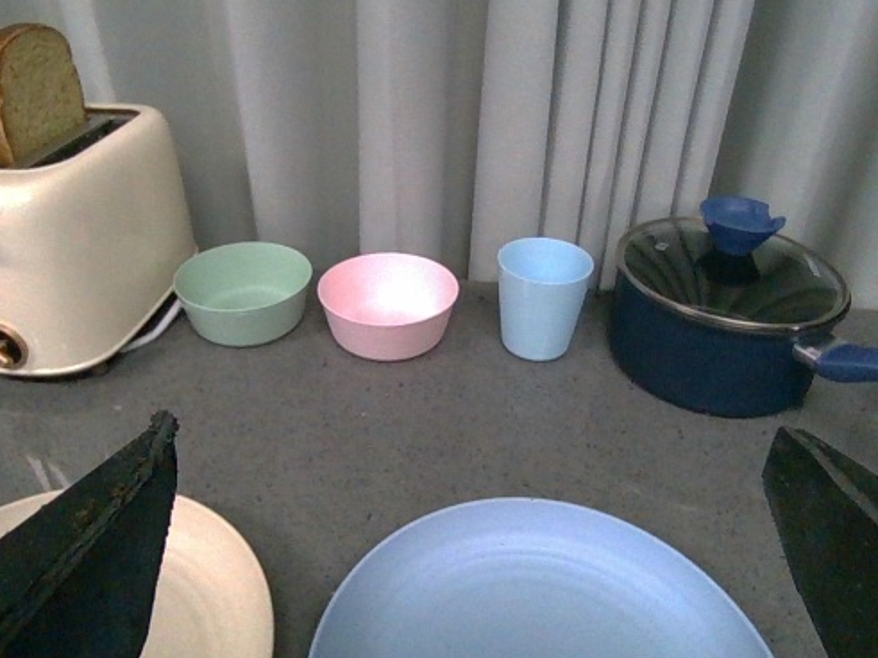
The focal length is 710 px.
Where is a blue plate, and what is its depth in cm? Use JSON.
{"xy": [548, 619], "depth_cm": 37.9}
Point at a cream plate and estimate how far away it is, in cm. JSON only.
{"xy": [220, 594], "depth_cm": 37.2}
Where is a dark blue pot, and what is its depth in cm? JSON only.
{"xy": [726, 317], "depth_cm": 48.7}
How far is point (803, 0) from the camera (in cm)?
54.4
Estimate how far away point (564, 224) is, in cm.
63.9
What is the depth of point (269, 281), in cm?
66.5
